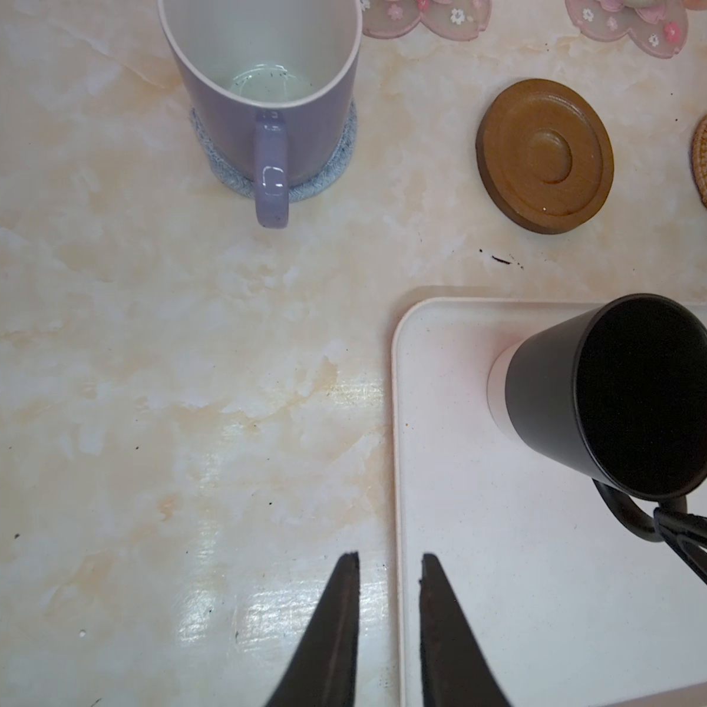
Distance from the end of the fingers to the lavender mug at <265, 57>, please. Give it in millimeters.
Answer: 289 mm
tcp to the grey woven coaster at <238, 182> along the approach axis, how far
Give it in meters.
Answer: 0.209 m
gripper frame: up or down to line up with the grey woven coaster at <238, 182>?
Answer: Up
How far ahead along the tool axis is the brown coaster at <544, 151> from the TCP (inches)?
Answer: 10.5 in
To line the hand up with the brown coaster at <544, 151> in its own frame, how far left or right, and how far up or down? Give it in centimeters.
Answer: 12.2 cm to the right; 7.7 cm up
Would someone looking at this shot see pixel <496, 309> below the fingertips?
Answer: No
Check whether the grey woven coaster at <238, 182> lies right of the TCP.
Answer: No
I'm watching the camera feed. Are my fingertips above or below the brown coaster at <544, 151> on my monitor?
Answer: Below
